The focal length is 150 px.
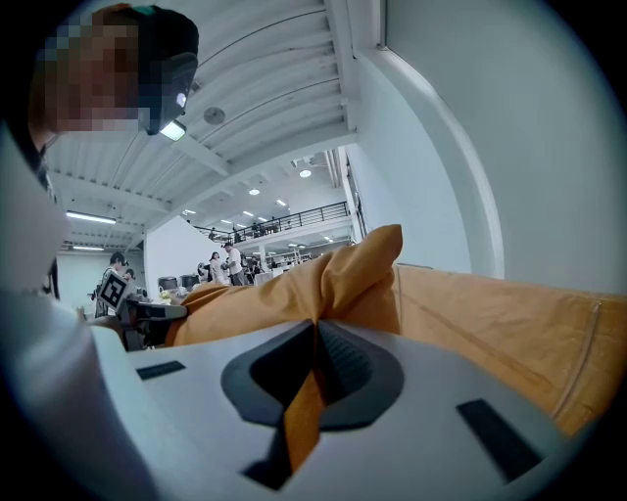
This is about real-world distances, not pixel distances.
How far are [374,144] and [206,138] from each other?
2.049m

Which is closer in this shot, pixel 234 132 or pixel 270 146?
pixel 234 132

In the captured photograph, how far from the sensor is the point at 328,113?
4.952ft

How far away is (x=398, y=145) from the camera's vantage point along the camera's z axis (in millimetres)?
771

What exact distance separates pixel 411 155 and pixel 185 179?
128.17 inches

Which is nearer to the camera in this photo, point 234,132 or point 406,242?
point 406,242

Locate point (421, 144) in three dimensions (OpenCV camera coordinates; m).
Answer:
(0.519, -0.489, 0.532)

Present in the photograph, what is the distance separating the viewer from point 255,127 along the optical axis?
152.5cm

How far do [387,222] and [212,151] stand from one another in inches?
99.32

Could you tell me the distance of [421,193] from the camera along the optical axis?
686mm

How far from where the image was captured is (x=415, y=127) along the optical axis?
51.9 centimetres

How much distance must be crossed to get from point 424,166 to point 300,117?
1.734m

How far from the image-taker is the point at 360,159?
2.013 meters

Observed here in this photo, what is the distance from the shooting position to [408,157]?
2.323ft

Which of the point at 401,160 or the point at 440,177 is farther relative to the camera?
the point at 401,160

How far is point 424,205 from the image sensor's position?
2.264ft

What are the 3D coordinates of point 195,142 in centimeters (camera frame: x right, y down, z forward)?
(-154.0, -133.8, 135.7)
